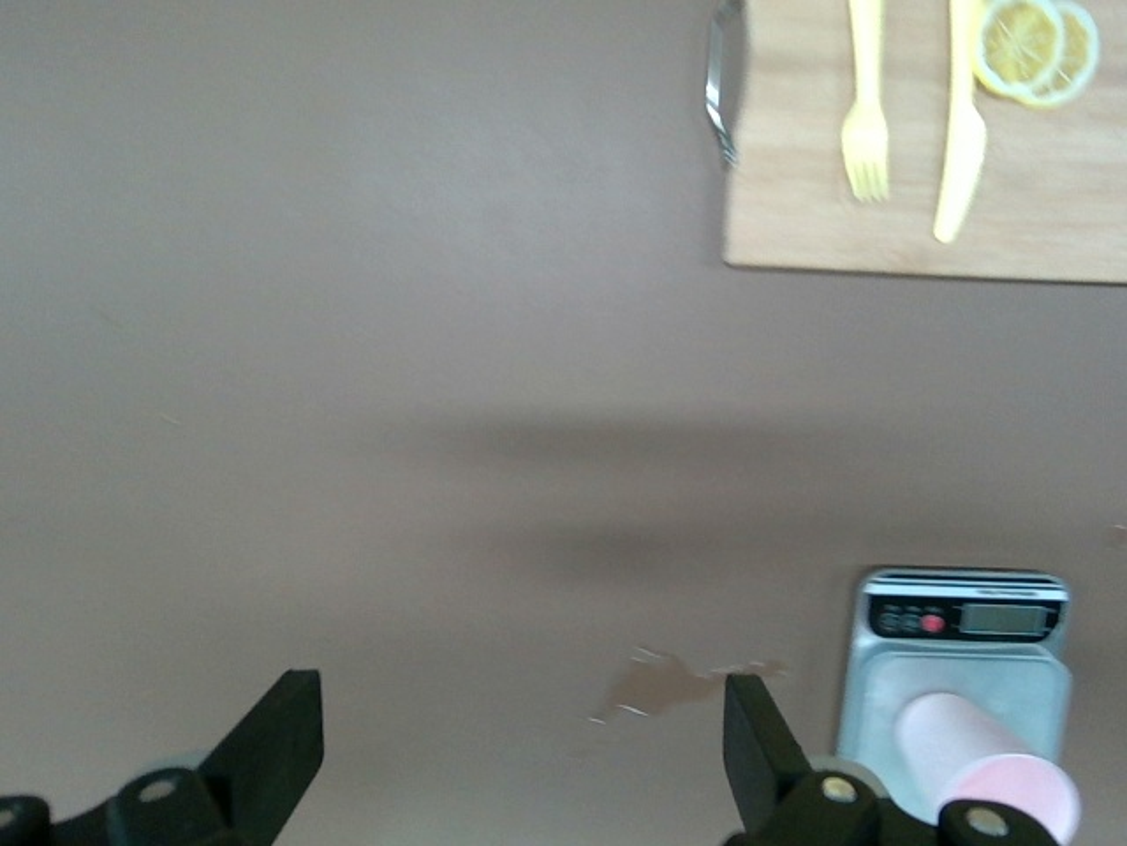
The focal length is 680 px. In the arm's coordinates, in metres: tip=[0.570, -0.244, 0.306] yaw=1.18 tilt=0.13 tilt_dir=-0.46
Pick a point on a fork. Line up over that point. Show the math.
Fork: at (867, 127)
Going straight down, the gripper lands at: (557, 423)
Offset right in the image ≈ 0.195 m
Offset up in the image ≈ 0.184 m
Image right, in the arm's axes = (cos(yaw), sin(yaw)) = (cos(1.18), sin(1.18)) = (0.381, 0.925)
Image up, in the arm's axes = (-sin(yaw), cos(yaw)) = (-0.925, 0.381)
Move = offset right × image right + offset up × image up = 0.195 × (0.381, 0.925) + 0.184 × (-0.925, 0.381) = (-0.096, 0.250) m
New position = tip + move = (0.570, -0.244) + (-0.096, 0.250) = (0.474, 0.006) m
Length of the move = √((-0.096)² + 0.250²) = 0.268 m
Lined up to begin with (within 0.02 m)? 0.268 ≥ 0.02, so no
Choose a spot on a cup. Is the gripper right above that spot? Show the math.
Cup: at (960, 753)
Going straight down, the gripper lands at: (557, 423)
Offset right in the image ≈ 0.234 m
Offset up in the image ≈ -0.177 m
Image right, in the arm's axes = (cos(yaw), sin(yaw)) = (cos(1.18), sin(1.18)) = (0.381, 0.925)
Image up, in the arm's axes = (-sin(yaw), cos(yaw)) = (-0.925, 0.381)
Move = offset right × image right + offset up × image up = 0.234 × (0.381, 0.925) + (-0.177) × (-0.925, 0.381) = (0.253, 0.149) m
New position = tip + move = (0.570, -0.244) + (0.253, 0.149) = (0.823, -0.095) m
Length of the move = √(0.253² + 0.149²) = 0.294 m
Lined up (within 0.02 m)? 0.294 ≥ 0.02, so no
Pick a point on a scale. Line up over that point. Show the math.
Scale: at (976, 635)
Going straight down, the gripper lands at: (557, 423)
Offset right in the image ≈ 0.289 m
Offset up in the image ≈ -0.149 m
Image right, in the arm's axes = (cos(yaw), sin(yaw)) = (cos(1.18), sin(1.18)) = (0.381, 0.925)
Image up, in the arm's axes = (-sin(yaw), cos(yaw)) = (-0.925, 0.381)
Move = offset right × image right + offset up × image up = 0.289 × (0.381, 0.925) + (-0.149) × (-0.925, 0.381) = (0.248, 0.211) m
New position = tip + move = (0.570, -0.244) + (0.248, 0.211) = (0.818, -0.033) m
Length of the move = √(0.248² + 0.211²) = 0.326 m
Lined up to begin with (within 0.02 m)? 0.326 ≥ 0.02, so no
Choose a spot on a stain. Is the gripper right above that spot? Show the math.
Stain: at (655, 682)
Going straight down, the gripper lands at: (557, 423)
Offset right in the image ≈ 0.069 m
Offset up in the image ≈ -0.198 m
Image right, in the arm's axes = (cos(yaw), sin(yaw)) = (cos(1.18), sin(1.18)) = (0.381, 0.925)
Image up, in the arm's axes = (-sin(yaw), cos(yaw)) = (-0.925, 0.381)
Move = offset right × image right + offset up × image up = 0.069 × (0.381, 0.925) + (-0.198) × (-0.925, 0.381) = (0.209, -0.012) m
New position = tip + move = (0.570, -0.244) + (0.209, -0.012) = (0.779, -0.256) m
Length of the move = √(0.209² + (-0.012)²) = 0.209 m
Lined up (within 0.02 m)? 0.209 ≥ 0.02, so no
